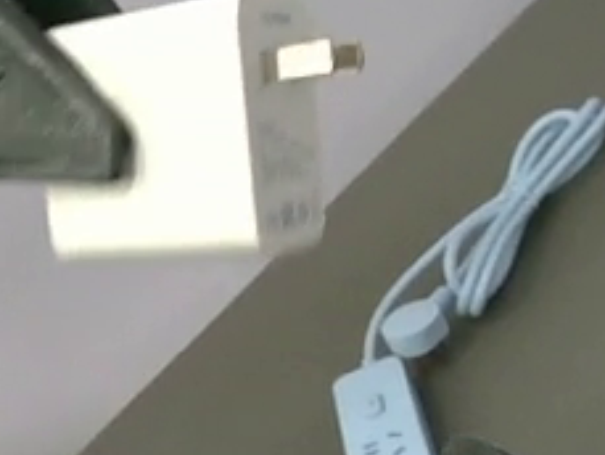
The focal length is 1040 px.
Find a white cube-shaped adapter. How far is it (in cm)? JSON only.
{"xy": [210, 83], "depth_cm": 20.6}
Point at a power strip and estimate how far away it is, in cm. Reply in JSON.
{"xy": [379, 408], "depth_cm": 57.9}
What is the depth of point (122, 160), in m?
0.218
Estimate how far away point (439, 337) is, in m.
0.600
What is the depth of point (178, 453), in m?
0.743
